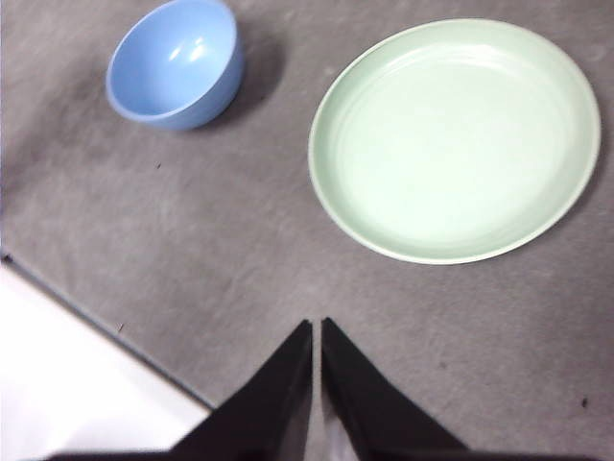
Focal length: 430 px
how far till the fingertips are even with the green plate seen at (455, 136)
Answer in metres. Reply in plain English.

Counting only the direction the gripper points, the green plate seen at (455, 136) is ahead of the jaw tips by 0.234 m.

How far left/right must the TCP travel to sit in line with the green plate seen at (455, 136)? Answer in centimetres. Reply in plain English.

The lateral offset of the green plate seen at (455, 136) from the gripper fingertips is 10.8 cm right.

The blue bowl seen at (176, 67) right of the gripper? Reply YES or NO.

NO

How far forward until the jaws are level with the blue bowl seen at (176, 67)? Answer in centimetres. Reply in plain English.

Ignoring sideways offset, the blue bowl seen at (176, 67) is ahead of the fingertips along the gripper's axis by 38.0 cm.

